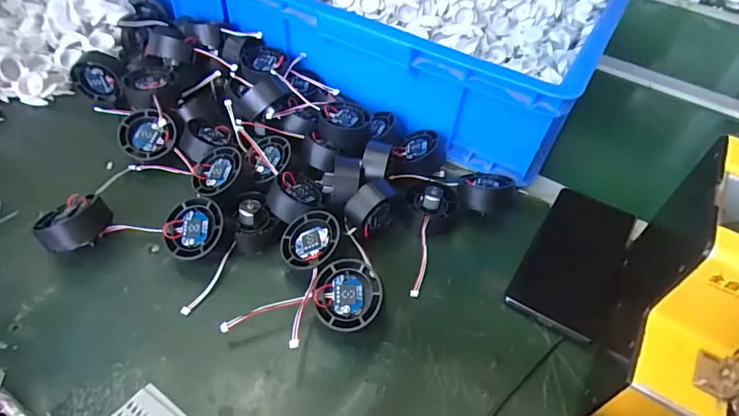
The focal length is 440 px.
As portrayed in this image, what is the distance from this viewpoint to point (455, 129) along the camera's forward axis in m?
0.469

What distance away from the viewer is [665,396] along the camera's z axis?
9.88 inches

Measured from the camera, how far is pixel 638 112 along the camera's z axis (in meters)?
1.134

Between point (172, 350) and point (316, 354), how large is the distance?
0.345ft

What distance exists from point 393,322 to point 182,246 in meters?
0.181

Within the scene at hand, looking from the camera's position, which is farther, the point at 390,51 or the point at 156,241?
the point at 390,51

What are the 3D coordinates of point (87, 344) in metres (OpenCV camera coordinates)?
(-0.199, 0.096, 0.314)

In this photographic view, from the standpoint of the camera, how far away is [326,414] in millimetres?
299

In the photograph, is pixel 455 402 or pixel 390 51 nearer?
pixel 455 402

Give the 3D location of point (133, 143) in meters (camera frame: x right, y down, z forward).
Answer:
(-0.231, -0.063, 0.435)

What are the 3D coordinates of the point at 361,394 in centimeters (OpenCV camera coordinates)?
(-0.6, 13.0, 31.1)

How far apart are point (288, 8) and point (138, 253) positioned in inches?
11.66

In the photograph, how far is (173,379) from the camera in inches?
12.28

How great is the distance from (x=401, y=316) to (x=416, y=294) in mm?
25

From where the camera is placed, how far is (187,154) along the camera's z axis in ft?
1.428

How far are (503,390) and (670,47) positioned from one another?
1070 mm

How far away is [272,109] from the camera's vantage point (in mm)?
457

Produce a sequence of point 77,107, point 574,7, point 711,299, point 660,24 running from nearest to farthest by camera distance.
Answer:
1. point 711,299
2. point 77,107
3. point 574,7
4. point 660,24

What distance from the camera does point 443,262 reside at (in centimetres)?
39.5

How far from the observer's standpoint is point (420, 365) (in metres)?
0.331

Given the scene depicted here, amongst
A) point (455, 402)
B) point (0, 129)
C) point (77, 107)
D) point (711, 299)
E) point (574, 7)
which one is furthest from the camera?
point (574, 7)

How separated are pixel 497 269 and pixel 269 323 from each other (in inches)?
7.90
